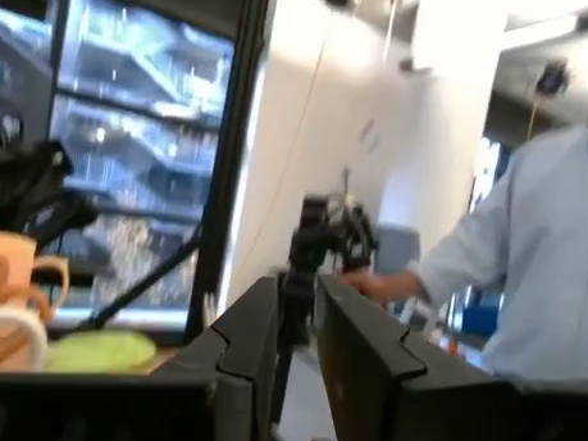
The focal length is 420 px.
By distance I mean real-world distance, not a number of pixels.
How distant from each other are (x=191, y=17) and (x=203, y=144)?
747mm

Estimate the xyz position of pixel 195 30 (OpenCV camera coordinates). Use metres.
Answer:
(-0.593, -1.139, 2.438)

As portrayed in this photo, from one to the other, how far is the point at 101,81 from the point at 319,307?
2510 mm

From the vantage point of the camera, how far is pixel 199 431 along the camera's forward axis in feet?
0.11

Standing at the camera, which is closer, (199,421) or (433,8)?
(199,421)

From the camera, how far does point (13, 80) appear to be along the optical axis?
1088mm

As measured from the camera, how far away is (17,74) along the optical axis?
3.634 ft

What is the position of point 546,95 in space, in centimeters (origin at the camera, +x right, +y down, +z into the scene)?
(172.6, -85.8, 298.2)

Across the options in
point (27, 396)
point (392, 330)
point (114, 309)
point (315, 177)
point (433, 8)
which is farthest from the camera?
point (433, 8)

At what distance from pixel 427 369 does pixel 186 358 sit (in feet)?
0.12

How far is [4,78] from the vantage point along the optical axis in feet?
3.43

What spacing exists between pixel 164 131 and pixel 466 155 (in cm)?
180.2

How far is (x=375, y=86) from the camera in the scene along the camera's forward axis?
2136 mm

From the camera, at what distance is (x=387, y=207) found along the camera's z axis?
224.7cm

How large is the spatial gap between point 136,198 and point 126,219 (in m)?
0.14

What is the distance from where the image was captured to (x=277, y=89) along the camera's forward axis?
5.969ft

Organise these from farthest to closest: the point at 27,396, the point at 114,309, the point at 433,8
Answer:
the point at 433,8 > the point at 114,309 > the point at 27,396

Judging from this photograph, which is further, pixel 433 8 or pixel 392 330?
pixel 433 8

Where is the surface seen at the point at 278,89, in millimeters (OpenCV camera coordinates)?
(-71, -576, 1823)

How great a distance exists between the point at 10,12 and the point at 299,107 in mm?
1510

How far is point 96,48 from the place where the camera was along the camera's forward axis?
2183 mm

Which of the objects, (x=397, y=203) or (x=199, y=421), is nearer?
(x=199, y=421)

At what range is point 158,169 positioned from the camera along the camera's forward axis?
239.5 cm
